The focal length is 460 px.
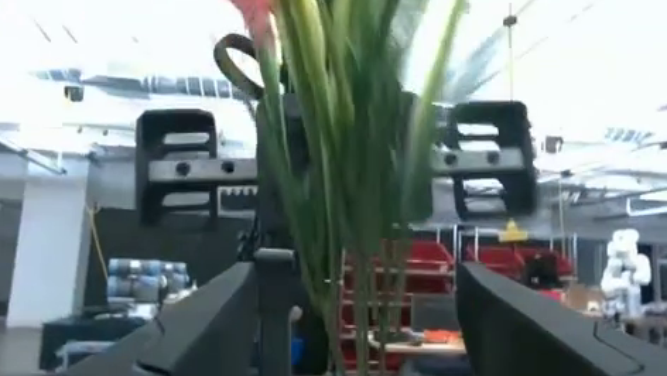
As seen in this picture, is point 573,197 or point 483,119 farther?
point 573,197

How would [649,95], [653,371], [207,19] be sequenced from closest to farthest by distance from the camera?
[653,371]
[207,19]
[649,95]

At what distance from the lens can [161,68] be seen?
3.860m

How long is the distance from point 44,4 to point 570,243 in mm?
5174

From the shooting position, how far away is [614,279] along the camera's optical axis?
3274mm

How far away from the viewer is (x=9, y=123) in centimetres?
418.1

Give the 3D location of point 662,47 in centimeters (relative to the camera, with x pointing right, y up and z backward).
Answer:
(253.3, 108.3, -364.8)

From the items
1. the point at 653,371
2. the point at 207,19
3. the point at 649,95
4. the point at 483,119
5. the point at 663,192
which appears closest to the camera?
the point at 653,371

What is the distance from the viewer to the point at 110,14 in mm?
3362

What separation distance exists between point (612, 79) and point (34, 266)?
5.621 meters

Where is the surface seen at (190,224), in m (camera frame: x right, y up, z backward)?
(-0.067, -0.017, -0.208)

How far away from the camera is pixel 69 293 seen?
14.120ft

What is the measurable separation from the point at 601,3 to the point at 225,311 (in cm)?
381.4

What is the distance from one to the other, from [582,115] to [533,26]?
144.5 cm

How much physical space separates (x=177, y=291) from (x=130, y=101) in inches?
81.49

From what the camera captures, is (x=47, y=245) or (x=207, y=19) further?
(x=47, y=245)

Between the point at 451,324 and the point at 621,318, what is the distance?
123.2cm

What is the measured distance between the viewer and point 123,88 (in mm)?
3965

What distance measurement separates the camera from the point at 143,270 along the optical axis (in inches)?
94.85

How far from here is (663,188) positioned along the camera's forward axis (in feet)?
15.794

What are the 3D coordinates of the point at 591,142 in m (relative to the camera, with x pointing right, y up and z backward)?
(2.569, 0.455, -4.668)

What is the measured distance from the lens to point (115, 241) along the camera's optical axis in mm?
4330
